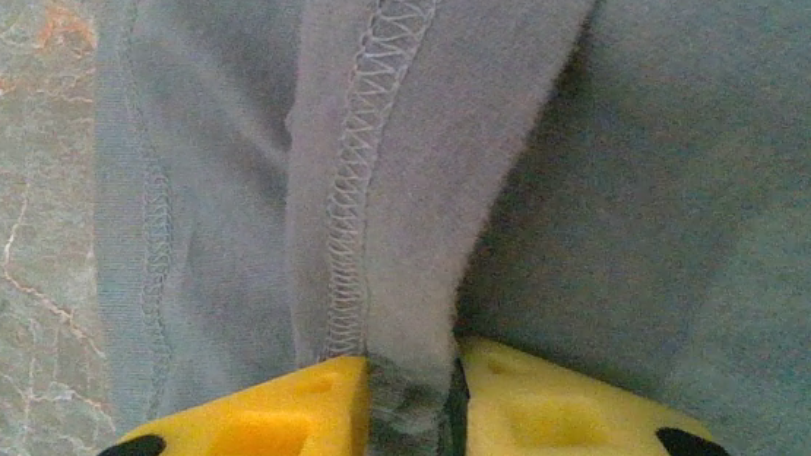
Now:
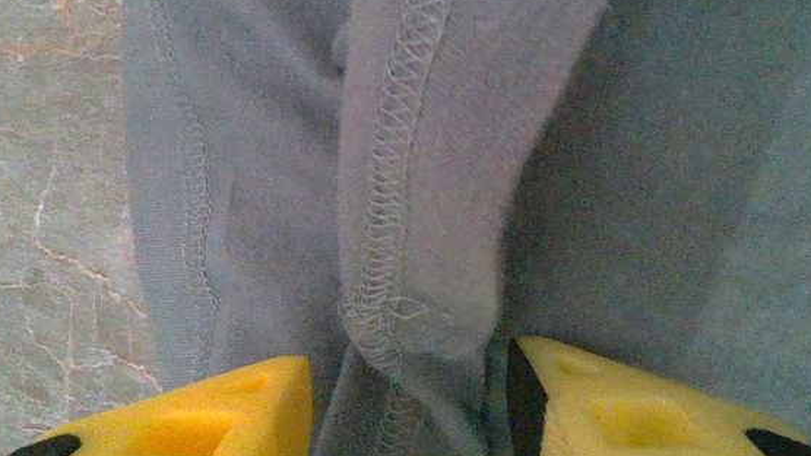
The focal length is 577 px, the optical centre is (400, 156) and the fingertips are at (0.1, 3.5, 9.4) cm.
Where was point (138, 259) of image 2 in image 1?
[99, 299]
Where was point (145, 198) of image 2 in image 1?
[110, 240]
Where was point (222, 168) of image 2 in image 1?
[183, 220]
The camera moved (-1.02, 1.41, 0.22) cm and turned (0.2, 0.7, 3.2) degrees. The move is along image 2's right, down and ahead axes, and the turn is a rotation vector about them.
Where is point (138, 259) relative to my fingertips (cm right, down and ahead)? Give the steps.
Same point in image 1: (99, 299)
Lens distortion: small
Without the rotation = (99, 299) rotated by (-0.2, -0.7, -3.2) degrees = (98, 319)
Parallax in y = 319 - 259 = 60 px
Pixels from centre = 319 - 156 = 163 px
Depth = (focal length * move down - pixels from centre * move ahead) / parallax = (577 * 1.41 - 163 * 0.22) / 60 = (813.57 - 35.86) / 60 = 777.71 / 60 = 13.0 cm
Right of the camera = (x - centre x) * depth / focal length = (138 - 400) * 13.0 / 577 = -5.9 cm
Down from the camera = (y - centre y) * depth / focal length = (259 - 156) * 13.0 / 577 = 2.3 cm
Offset = (right, down, depth) - fingertips = (-5.9, 2.3, 13.0) - (0.1, 3.5, 9.4) = (-6.0, -1.2, 3.6) cm
Between the fingers? no
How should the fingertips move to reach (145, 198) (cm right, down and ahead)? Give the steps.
Same point in image 1: (110, 240)
Lens distortion: small
Without the rotation = (110, 240) rotated by (-0.2, -0.7, -3.2) degrees = (106, 259)
Parallax in y = 259 - 198 = 61 px
Pixels from centre = 259 - 156 = 103 px
Depth = (focal length * move down - pixels from centre * move ahead) / parallax = (577 * 1.41 - 103 * 0.22) / 61 = (813.57 - 22.66) / 61 = 790.91 / 61 = 13.0 cm
Right of the camera = (x - centre x) * depth / focal length = (145 - 400) * 13.0 / 577 = -5.7 cm
Down from the camera = (y - centre y) * depth / focal length = (198 - 156) * 13.0 / 577 = 0.9 cm
Offset = (right, down, depth) - fingertips = (-5.7, 0.9, 13.0) - (0.1, 3.5, 9.4) = (-5.8, -2.6, 3.6) cm
Between the fingers? no
